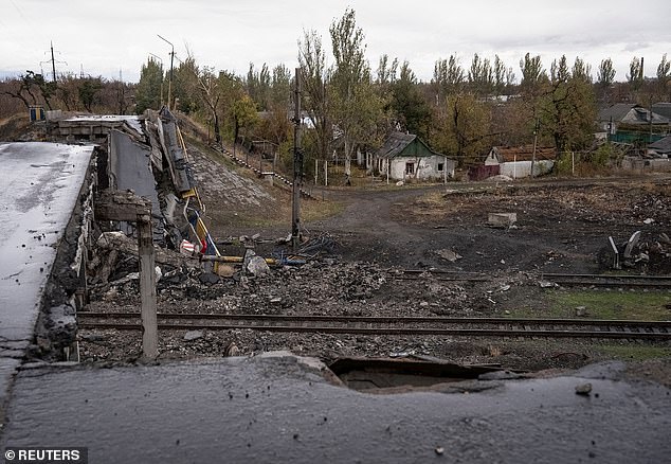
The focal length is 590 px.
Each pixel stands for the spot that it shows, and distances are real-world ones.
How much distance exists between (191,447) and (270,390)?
0.73 m

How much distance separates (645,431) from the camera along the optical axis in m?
3.21

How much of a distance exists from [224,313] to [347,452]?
30.0 feet

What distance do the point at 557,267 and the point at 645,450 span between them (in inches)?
567

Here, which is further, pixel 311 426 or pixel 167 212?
pixel 167 212

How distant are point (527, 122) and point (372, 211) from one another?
81.2 ft

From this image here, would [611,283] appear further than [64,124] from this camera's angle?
No

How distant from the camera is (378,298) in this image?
13453 millimetres

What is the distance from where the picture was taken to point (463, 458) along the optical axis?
2.97 m

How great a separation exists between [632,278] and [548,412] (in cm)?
1372

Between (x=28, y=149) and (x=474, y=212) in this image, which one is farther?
(x=474, y=212)

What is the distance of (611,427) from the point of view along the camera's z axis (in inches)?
128

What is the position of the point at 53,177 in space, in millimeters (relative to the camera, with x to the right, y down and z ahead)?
(-4829, -933, 10016)

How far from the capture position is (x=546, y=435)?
126 inches

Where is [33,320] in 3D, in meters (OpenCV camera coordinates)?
(-2.43, 0.71, 4.70)

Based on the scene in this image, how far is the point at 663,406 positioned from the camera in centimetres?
346

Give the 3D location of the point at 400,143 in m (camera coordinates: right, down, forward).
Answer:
(4.59, -6.23, 41.22)

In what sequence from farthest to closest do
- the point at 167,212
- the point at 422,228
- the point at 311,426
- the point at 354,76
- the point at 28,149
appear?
the point at 354,76 > the point at 422,228 > the point at 167,212 > the point at 28,149 > the point at 311,426

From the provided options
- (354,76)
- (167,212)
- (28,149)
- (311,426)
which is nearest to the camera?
(311,426)

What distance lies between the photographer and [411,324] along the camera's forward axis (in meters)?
11.5

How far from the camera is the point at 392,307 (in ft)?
41.5

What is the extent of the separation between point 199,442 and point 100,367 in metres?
1.27

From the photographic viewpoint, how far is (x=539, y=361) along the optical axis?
9.73m
